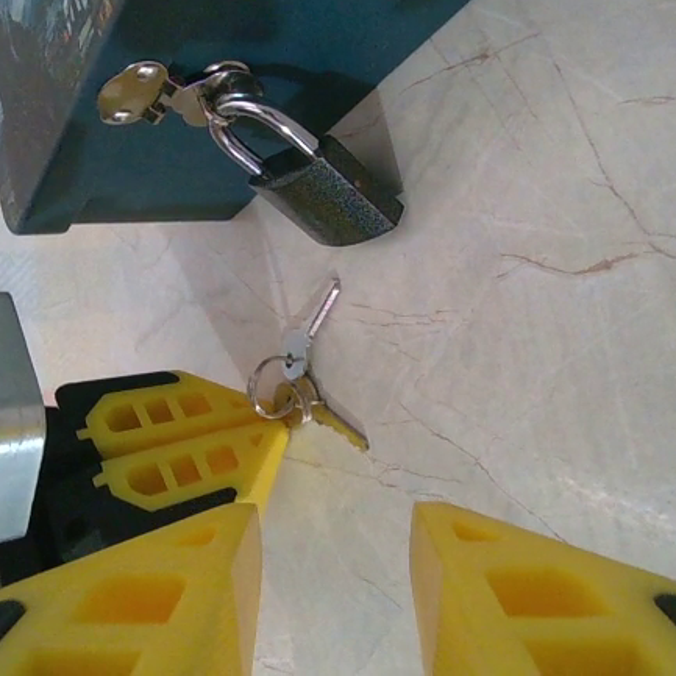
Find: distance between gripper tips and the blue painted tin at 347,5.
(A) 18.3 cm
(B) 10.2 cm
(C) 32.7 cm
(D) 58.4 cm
(B)
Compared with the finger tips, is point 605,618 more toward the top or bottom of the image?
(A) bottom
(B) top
(A)
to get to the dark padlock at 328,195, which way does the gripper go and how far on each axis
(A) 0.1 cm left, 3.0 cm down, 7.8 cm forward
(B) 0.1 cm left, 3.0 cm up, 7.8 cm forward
(B)
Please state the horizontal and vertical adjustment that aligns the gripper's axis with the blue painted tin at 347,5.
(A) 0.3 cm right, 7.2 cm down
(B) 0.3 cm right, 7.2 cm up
(B)
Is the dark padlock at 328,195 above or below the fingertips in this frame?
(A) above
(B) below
(A)
